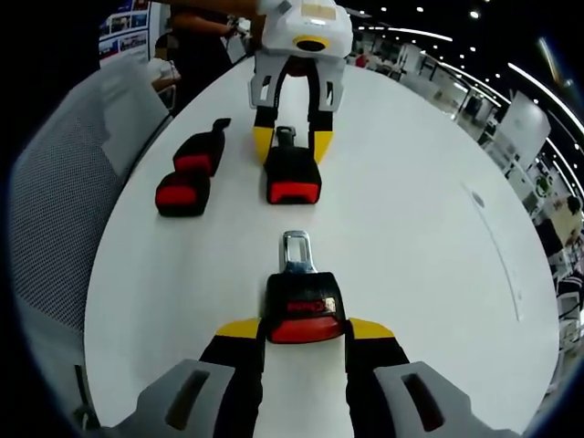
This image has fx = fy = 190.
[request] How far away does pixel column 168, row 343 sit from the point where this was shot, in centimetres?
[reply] Roughly 10.5 centimetres from the viewpoint.
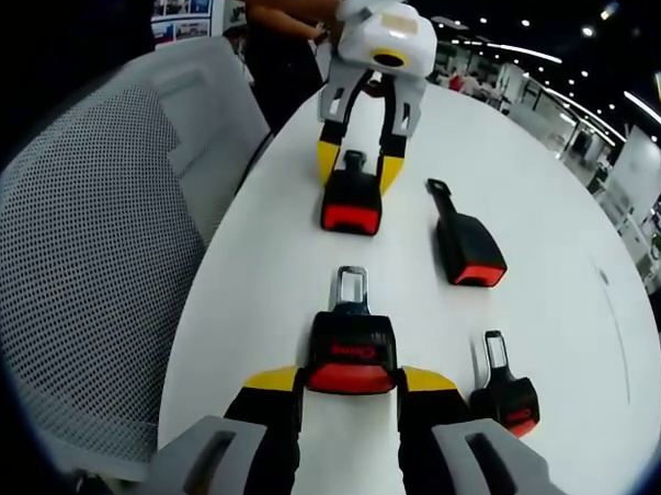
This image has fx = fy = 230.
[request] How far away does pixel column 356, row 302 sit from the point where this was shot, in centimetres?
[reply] Roughly 15.0 centimetres from the viewpoint.
